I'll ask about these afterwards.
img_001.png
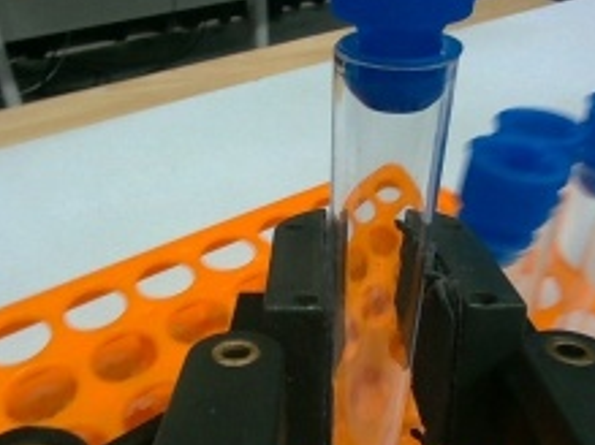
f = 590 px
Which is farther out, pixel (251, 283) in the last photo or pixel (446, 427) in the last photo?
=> Probably pixel (251, 283) in the last photo.
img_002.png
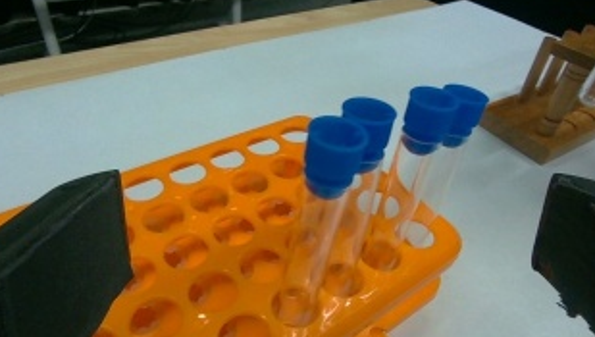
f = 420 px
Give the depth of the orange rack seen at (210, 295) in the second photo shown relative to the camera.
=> About 162 millimetres from the camera.
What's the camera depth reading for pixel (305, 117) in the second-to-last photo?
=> It's 377 millimetres away.
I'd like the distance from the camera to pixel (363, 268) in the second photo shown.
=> I'd say 171 millimetres.
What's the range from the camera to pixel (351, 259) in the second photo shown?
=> Approximately 156 millimetres.
